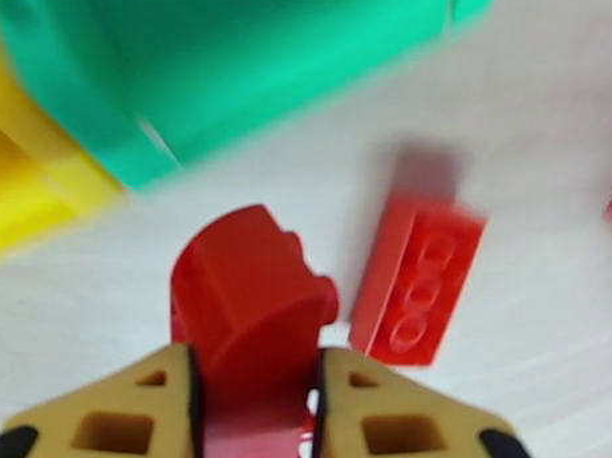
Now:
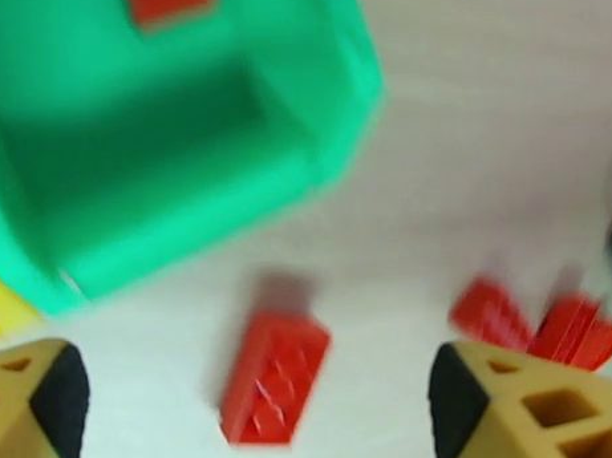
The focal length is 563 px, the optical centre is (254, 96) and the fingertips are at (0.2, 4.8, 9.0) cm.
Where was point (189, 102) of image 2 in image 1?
out of view
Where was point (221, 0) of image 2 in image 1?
out of view
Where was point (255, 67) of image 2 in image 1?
out of view
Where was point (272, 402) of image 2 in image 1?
[414, 309]
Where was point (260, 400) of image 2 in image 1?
[399, 307]
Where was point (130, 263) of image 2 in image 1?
[233, 110]
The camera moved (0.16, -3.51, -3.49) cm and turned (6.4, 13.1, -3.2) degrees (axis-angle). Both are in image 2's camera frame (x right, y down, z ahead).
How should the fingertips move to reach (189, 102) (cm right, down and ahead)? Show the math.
Same point in image 1: out of view, so can't triangulate
Depth by eye ≈ 21.7 cm
Right of the camera = (x - centre x) · depth / focal length = (189 - 254) · 21.7 / 563 = -2.5 cm
Down from the camera = (y - centre y) · depth / focal length = (102 - 96) · 21.7 / 563 = 0.2 cm
From the fingertips = (right, down, depth) - fingertips = (-2.5, 0.2, 21.7) - (0.2, 4.8, 9.0) = (-2.7, -4.6, 12.7) cm
Would closing now pinch that exact spot? no
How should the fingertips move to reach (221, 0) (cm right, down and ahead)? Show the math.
Same point in image 1: out of view, so can't triangulate
Depth by eye ≈ 21.7 cm
Right of the camera = (x - centre x) · depth / focal length = (221 - 254) · 21.7 / 563 = -1.3 cm
Down from the camera = (y - centre y) · depth / focal length = (0 - 96) · 21.7 / 563 = -3.7 cm
From the fingertips = (right, down, depth) - fingertips = (-1.3, -3.7, 21.7) - (0.2, 4.8, 9.0) = (-1.5, -8.5, 12.7) cm
Would closing now pinch that exact spot? no
